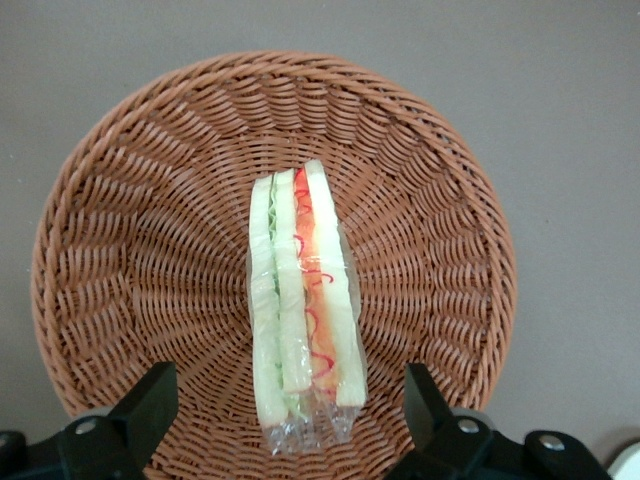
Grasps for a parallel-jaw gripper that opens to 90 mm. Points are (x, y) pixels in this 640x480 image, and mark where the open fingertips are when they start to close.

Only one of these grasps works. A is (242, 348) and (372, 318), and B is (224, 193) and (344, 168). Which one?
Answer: A

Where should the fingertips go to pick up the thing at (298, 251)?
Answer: [[235, 339], [373, 296]]

